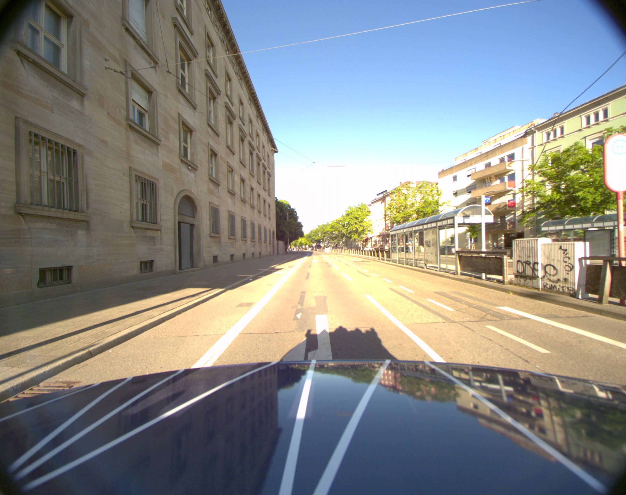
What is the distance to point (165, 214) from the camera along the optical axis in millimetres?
10969

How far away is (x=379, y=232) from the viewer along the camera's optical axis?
6587 centimetres

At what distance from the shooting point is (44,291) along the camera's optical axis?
617cm

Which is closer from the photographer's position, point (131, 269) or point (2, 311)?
point (2, 311)

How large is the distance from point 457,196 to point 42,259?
47819 mm

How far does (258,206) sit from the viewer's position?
28868mm

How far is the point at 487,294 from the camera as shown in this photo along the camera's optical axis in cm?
697

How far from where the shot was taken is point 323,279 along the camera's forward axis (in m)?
11.4

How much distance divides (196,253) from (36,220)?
8.34 m

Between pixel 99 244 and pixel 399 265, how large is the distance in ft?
52.2

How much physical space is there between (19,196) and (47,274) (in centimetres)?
213

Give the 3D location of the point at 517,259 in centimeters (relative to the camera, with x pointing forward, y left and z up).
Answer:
(663, -614, -29)

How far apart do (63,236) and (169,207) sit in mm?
5029

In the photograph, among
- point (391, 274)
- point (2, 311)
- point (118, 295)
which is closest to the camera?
point (2, 311)

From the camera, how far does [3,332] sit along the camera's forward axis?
13.8 feet

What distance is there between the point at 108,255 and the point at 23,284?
2411 millimetres

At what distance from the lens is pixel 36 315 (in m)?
5.18

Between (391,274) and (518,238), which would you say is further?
(518,238)

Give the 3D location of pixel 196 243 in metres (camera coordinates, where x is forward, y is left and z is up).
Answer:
(14.08, 7.56, 0.42)

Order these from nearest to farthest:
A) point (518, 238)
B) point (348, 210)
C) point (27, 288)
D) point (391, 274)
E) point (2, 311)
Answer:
point (2, 311) → point (27, 288) → point (391, 274) → point (518, 238) → point (348, 210)

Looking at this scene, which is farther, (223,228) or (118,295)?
(223,228)

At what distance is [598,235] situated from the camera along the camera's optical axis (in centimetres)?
1374

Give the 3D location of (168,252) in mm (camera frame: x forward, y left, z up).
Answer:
(11149, 7377, -151)
